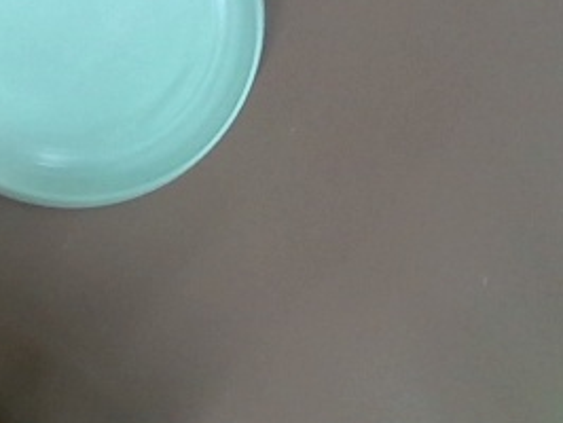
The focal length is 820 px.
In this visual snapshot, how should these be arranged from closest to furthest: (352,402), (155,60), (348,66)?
1. (155,60)
2. (348,66)
3. (352,402)

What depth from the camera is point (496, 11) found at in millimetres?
508

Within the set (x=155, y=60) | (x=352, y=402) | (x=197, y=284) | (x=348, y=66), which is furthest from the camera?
(x=352, y=402)

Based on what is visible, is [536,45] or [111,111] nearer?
[111,111]

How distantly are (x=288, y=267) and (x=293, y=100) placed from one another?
113 mm

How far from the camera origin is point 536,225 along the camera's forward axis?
1.903ft

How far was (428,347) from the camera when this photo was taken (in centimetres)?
59.7

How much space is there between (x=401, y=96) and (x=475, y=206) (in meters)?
0.10

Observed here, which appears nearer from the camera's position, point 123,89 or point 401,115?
point 123,89

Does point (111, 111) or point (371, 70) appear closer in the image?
point (111, 111)

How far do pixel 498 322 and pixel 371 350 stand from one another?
9.4cm

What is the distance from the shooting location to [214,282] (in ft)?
1.74

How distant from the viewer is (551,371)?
25.04 inches

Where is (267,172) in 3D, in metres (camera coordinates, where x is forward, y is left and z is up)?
(0.510, 0.010, 0.025)

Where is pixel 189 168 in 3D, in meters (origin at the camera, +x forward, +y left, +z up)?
(0.495, 0.056, 0.027)

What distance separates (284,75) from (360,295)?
164 mm

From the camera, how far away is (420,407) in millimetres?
617

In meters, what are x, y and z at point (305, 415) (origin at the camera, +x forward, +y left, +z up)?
(0.593, -0.015, -0.142)

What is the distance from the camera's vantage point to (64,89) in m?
0.45

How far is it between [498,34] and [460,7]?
0.03 meters

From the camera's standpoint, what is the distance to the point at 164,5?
0.44 m

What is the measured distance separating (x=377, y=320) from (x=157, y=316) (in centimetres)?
15.2

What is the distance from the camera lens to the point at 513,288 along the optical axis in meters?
0.60
